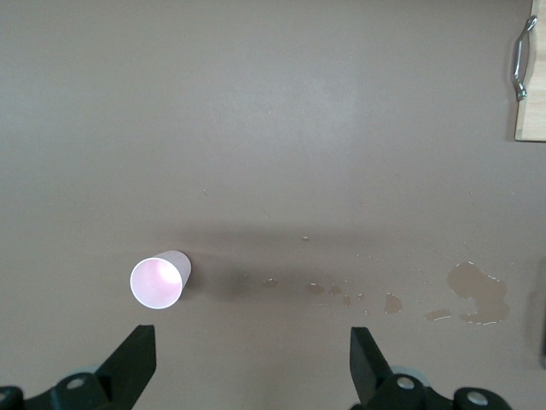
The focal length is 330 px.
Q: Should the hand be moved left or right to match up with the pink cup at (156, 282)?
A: left
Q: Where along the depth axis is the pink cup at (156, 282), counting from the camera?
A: 52.8 centimeters
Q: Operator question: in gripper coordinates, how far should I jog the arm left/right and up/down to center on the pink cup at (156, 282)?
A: left: 18.1 centimeters and down: 8.7 centimeters
